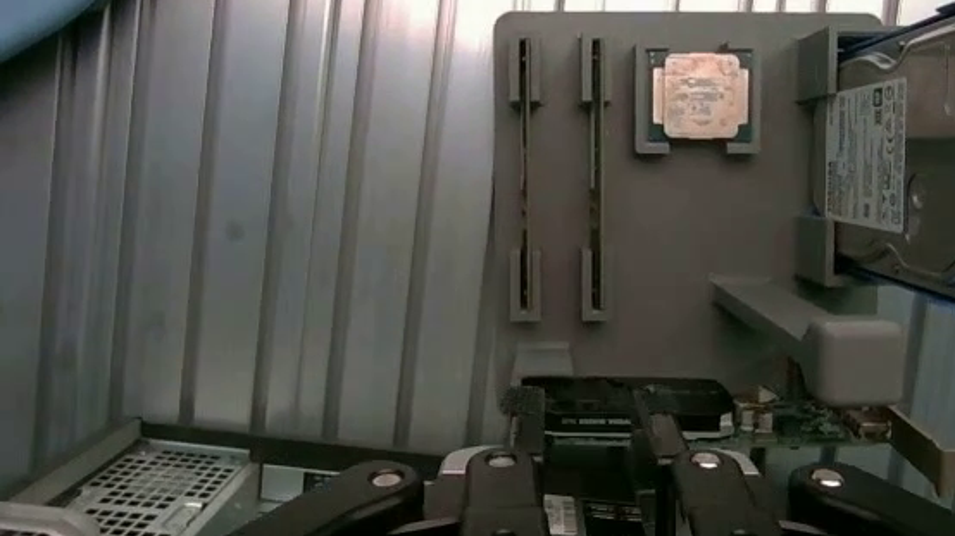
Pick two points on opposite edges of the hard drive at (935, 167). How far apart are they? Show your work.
True size: about 10.1 cm
Edges: (930, 290), (943, 18)
Apparent size = sqrt((943 - 930)^2 + (290 - 18)^2) = 272 px
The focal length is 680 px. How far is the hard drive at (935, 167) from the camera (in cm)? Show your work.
Distance from the camera = focal length * true size / apparent size = 680 * 10.1 / 272 = 25.2 cm
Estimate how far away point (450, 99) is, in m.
0.37
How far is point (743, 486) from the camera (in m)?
0.10
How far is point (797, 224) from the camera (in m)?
0.36
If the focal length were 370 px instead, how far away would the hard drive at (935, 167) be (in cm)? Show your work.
Distance from the camera = focal length * true size / apparent size = 370 * 10.1 / 272 = 13.7 cm
